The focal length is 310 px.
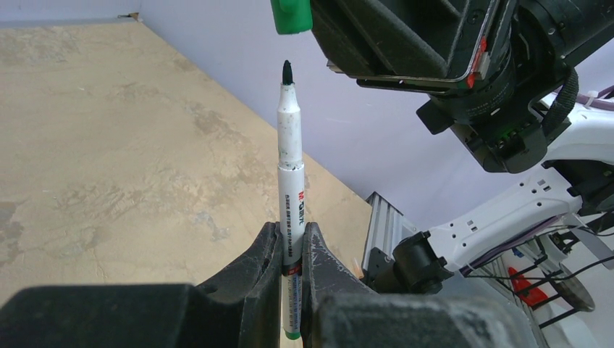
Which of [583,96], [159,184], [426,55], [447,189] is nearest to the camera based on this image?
[426,55]

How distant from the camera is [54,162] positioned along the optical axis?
0.38 m

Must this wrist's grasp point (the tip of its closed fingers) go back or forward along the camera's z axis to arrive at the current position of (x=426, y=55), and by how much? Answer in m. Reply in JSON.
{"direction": "back", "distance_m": 0.037}

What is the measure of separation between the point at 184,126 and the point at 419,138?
1.647ft

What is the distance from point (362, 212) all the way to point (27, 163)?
1.940 feet

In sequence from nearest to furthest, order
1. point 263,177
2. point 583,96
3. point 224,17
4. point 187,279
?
point 583,96, point 187,279, point 263,177, point 224,17

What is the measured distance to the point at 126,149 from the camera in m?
0.46

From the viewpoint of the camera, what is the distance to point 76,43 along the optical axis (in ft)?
1.78

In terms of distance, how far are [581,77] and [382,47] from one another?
665 mm

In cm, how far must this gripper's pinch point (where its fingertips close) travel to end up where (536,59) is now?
19.2

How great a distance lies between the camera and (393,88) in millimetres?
150

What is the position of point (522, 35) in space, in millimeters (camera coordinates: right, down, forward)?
(130, -87, 190)

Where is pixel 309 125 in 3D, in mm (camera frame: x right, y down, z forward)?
(-4, -127, 759)

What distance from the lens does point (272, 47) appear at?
697 mm

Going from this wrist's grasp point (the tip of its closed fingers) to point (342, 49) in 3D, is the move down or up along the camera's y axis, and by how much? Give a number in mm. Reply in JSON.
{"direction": "up", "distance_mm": 76}

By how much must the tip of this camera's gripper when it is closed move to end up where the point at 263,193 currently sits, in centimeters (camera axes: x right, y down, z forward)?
(-8.0, 0.6, 42.4)

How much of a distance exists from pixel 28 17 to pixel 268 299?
2.366 ft

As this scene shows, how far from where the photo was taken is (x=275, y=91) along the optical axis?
74.0 centimetres

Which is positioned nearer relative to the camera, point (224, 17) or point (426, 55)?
point (426, 55)

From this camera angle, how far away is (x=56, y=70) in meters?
0.48

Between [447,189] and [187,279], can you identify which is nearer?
[187,279]

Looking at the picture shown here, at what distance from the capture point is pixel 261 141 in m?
0.68

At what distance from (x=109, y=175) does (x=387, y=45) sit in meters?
0.43

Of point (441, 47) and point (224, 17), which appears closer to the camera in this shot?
point (441, 47)

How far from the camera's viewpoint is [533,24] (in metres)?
0.18

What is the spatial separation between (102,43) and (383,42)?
2.185 ft

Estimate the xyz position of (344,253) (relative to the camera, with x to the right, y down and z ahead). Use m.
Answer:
(0.063, 0.145, 0.595)
